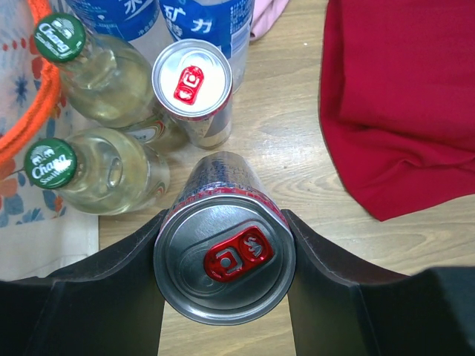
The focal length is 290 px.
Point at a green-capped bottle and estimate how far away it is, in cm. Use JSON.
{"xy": [99, 168], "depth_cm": 17.7}
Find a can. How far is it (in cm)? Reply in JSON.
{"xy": [225, 248], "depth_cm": 10.2}
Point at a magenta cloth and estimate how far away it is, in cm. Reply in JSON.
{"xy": [268, 10], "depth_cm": 31.5}
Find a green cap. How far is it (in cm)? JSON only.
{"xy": [50, 159], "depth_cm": 14.8}
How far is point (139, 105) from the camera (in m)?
0.215
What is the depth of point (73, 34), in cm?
15.2
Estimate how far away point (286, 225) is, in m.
0.106
